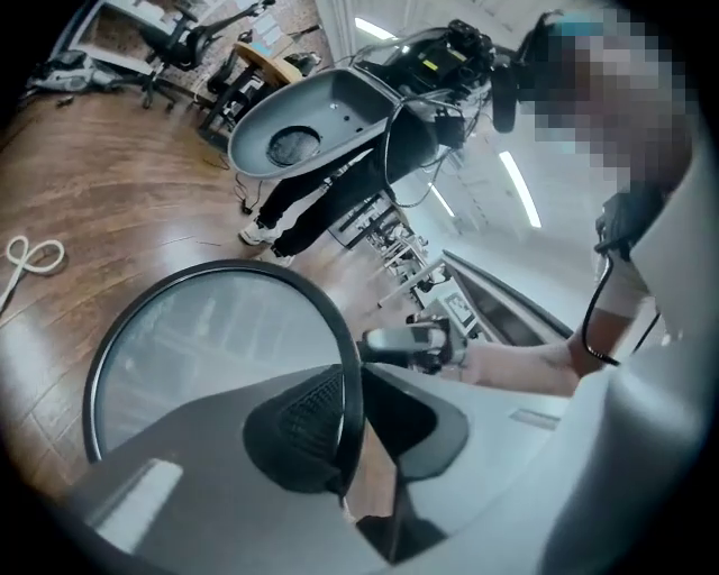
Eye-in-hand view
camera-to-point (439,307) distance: 21.1 centimetres
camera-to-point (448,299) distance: 21.9 centimetres
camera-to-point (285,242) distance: 55.2 centimetres
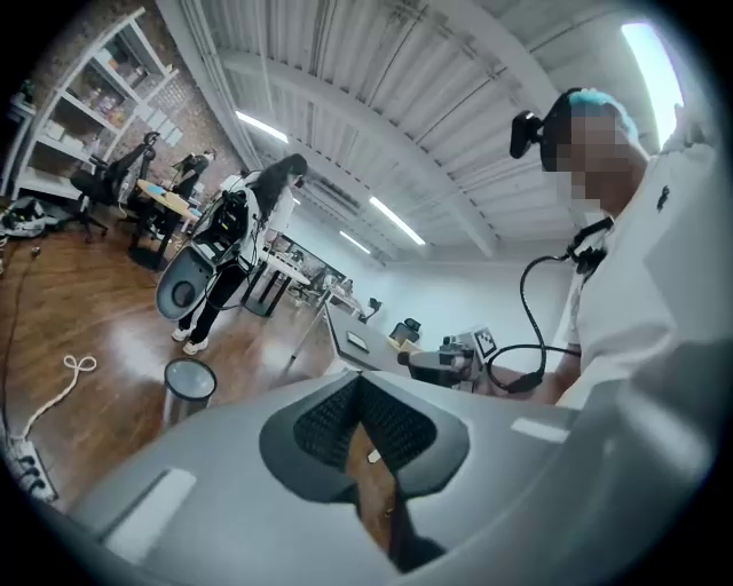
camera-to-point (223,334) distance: 116.6 centimetres
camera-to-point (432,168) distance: 185.0 centimetres
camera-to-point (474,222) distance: 215.0 centimetres
